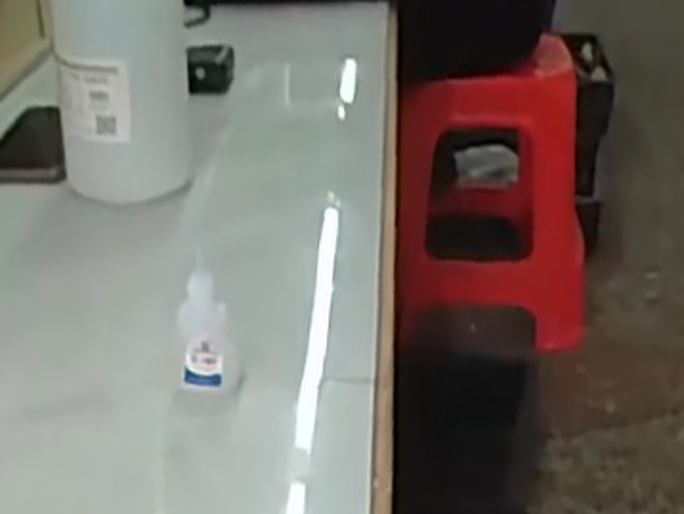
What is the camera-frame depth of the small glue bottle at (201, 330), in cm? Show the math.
Edges: (201, 270), (201, 389)
Physical size parallel to the image plane ≈ 6.3 cm
Size in the image = 389 - 270 = 119 px
Focal length ≈ 1240 px
Depth = focal length × physical size / size in the image = 1240 × 6.3 / 119 = 65.6 cm
